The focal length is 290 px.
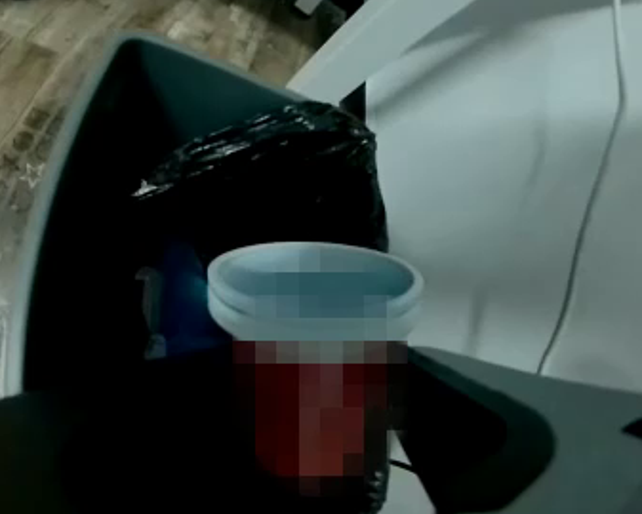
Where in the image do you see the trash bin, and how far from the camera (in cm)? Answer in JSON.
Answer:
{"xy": [263, 168], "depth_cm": 16.9}

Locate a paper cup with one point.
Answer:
(313, 381)

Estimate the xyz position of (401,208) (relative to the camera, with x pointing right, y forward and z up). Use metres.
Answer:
(0.119, 0.412, 0.070)

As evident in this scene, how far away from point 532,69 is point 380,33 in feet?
0.711

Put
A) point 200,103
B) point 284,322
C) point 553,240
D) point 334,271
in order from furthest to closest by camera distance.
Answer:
point 553,240 > point 200,103 > point 334,271 > point 284,322

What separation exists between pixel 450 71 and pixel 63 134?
0.496 meters

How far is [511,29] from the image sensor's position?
29.0cm

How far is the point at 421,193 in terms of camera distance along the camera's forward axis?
38.6 cm

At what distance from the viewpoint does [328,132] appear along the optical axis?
0.174 meters

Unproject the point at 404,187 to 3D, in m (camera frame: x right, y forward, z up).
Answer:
(0.128, 0.415, 0.103)

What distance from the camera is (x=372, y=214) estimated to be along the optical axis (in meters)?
0.182

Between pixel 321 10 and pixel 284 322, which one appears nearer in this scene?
pixel 284 322

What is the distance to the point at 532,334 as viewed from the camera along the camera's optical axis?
0.247 m

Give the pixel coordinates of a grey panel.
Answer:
(79, 202)

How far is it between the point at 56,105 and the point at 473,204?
0.582 meters

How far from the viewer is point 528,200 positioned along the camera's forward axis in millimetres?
267

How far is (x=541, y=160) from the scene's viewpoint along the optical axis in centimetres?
25.7

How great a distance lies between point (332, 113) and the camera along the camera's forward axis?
0.572 ft

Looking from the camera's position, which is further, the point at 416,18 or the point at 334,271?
the point at 416,18

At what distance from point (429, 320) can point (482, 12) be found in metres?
0.491
